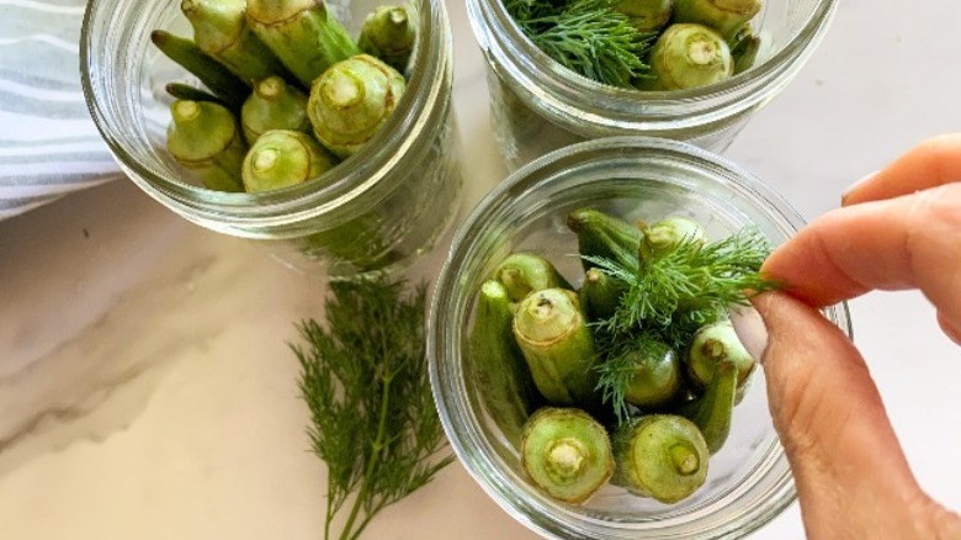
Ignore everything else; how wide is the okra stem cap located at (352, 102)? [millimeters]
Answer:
22 millimeters
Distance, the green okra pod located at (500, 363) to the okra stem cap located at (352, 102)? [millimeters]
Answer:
67 millimeters
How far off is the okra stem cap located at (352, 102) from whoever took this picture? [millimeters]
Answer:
332 millimeters
